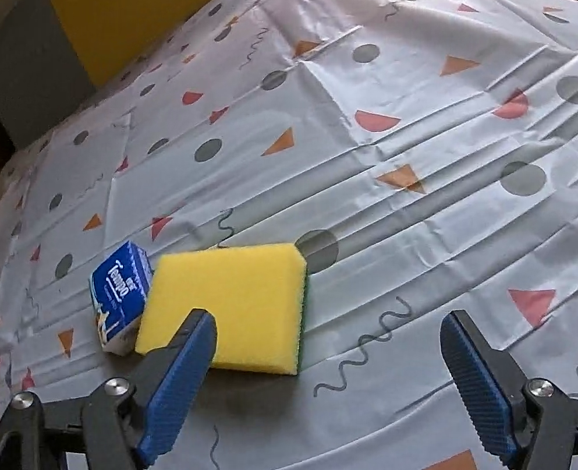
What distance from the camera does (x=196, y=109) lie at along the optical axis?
389mm

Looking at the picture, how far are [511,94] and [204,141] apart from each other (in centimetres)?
28.3

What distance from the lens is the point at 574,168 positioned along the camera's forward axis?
17.2cm

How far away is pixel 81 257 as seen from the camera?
32.5 cm

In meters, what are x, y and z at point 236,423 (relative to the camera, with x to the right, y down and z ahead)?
(-0.032, 0.106, 0.181)

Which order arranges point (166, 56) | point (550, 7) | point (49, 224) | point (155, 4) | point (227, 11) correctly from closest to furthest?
point (550, 7) < point (49, 224) < point (227, 11) < point (166, 56) < point (155, 4)

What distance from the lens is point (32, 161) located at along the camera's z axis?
1.940 feet

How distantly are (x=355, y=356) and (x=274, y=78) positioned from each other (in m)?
0.29

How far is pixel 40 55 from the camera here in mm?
686

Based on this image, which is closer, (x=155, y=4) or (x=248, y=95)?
(x=248, y=95)

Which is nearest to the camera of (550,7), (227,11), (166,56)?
(550,7)

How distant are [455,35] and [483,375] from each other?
12.01 inches

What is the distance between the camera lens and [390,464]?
14.0 centimetres

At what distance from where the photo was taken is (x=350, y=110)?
280mm

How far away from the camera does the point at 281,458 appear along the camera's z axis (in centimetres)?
16.1

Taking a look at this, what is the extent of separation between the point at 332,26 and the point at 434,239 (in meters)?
0.27

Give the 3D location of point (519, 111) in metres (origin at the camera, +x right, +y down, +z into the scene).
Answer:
(0.169, -0.091, 0.213)

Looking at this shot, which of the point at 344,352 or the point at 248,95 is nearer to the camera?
the point at 344,352

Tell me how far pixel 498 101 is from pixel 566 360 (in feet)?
0.64

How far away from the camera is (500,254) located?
0.566 feet

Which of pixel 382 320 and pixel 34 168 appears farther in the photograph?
pixel 34 168

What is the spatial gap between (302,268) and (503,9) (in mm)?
331

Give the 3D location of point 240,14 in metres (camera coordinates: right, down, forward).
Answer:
(-0.079, -0.317, 0.446)
